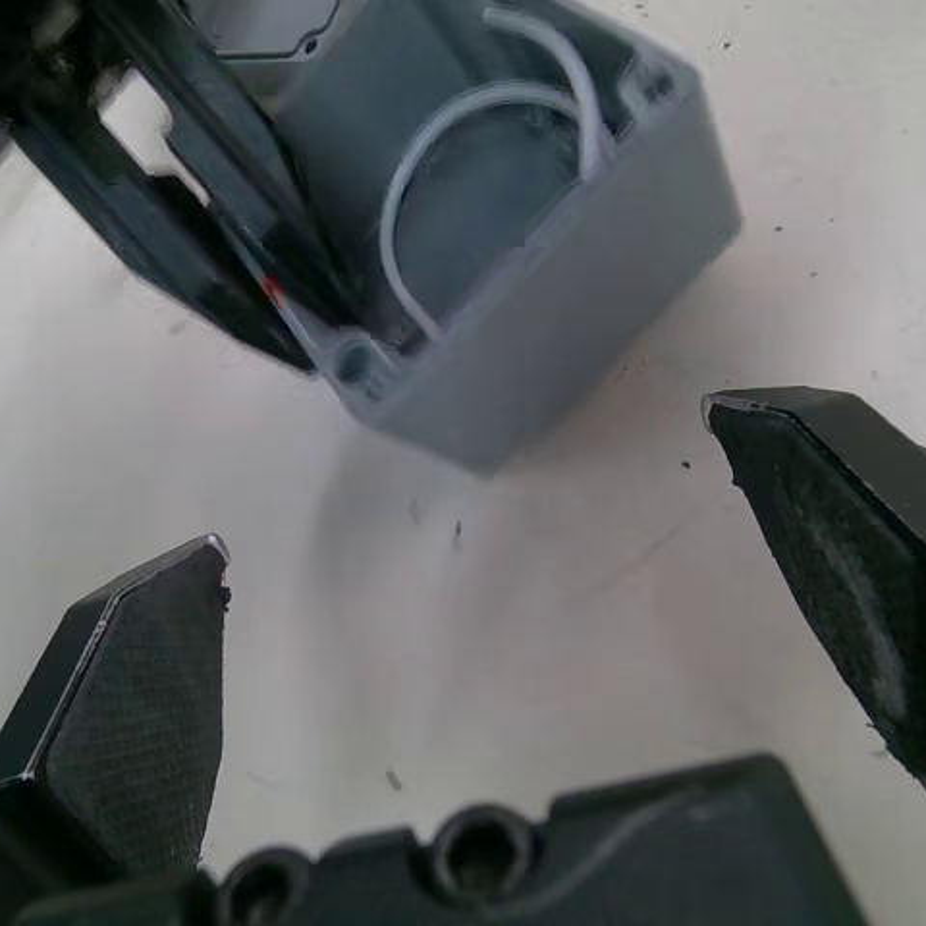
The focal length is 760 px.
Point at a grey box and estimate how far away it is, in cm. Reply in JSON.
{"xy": [541, 269], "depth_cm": 11.3}
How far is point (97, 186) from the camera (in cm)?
13.5
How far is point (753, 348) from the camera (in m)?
0.144
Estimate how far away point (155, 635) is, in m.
0.083
